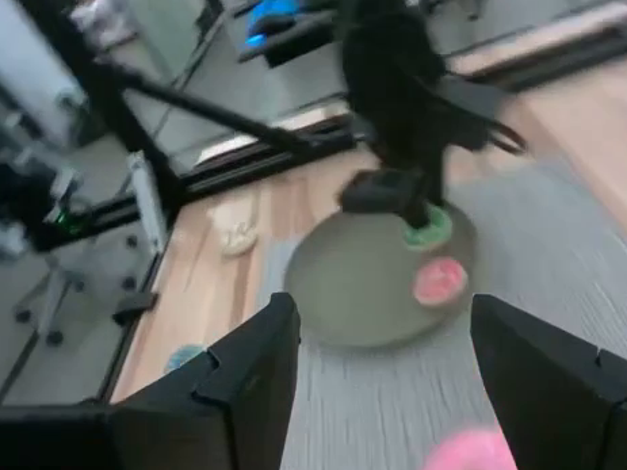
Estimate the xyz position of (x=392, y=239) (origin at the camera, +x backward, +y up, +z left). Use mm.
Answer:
(-459, -4, -83)

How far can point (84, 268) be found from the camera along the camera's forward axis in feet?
7.296

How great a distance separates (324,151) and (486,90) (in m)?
0.351

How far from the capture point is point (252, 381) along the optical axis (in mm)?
69

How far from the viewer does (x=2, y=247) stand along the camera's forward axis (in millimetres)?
1771

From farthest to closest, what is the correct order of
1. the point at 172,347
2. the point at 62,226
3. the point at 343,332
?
the point at 62,226
the point at 172,347
the point at 343,332

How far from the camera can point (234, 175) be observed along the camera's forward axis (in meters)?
0.687

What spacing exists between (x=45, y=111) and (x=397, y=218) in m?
3.726

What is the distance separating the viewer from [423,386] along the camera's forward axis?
1.103ft

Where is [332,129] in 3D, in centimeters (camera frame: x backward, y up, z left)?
(-67.8, 16.3, -3.0)

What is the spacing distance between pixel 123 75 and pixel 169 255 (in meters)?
0.243

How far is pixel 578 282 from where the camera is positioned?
348 millimetres

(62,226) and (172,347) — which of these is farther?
(62,226)

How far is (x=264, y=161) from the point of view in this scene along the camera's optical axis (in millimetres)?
686

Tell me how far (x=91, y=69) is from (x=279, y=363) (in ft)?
2.008

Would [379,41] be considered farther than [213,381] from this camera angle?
Yes

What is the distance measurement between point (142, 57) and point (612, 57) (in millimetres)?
4410

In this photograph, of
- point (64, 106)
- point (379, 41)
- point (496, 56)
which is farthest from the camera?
point (64, 106)

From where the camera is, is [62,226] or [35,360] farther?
[35,360]

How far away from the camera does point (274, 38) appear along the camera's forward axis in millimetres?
1015

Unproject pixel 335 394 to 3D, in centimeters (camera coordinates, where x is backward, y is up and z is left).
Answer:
(-36.1, -13.2, -1.8)

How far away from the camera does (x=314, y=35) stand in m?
1.016

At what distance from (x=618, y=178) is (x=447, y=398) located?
287 mm
